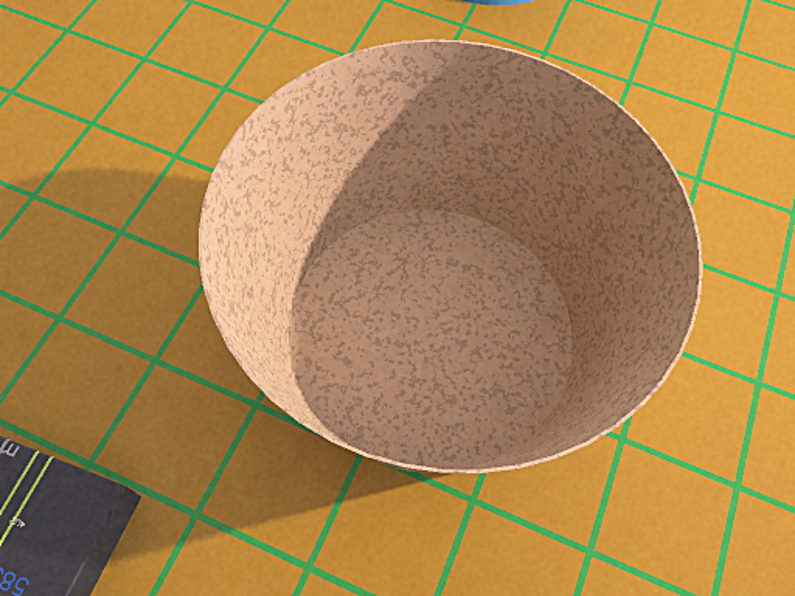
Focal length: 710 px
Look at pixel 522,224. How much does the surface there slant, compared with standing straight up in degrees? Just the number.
13
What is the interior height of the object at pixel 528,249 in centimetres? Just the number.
8.9
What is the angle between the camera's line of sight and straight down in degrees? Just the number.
27
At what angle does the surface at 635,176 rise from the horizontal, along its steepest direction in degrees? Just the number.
78
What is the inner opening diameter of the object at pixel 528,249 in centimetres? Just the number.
16.8
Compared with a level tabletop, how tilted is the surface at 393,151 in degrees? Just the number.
77
